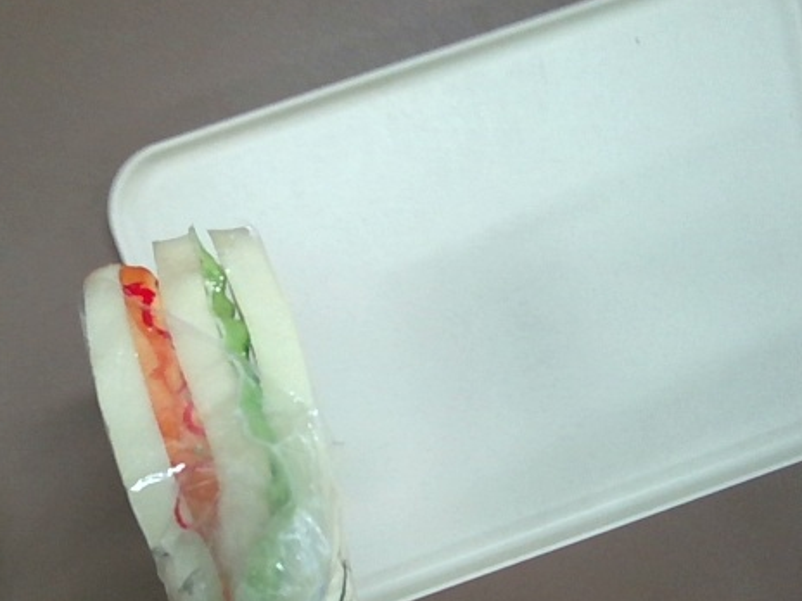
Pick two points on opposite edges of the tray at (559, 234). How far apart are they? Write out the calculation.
True size ≈ 27.1 cm
Edges: (450, 48), (611, 528)
Size in the image = √((611 − 450)² + (528 − 48)²) = 506 px
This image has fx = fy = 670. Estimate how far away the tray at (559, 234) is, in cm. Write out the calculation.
Depth = focal length × true size ÷ size in the image = 670 × 27.1 ÷ 506 = 35.9 cm
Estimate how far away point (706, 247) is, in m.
0.358
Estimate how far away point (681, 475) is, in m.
0.376
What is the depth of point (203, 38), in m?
0.326
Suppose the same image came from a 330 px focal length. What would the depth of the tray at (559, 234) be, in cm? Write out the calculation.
Depth = focal length × true size ÷ size in the image = 330 × 27.1 ÷ 506 = 17.7 cm
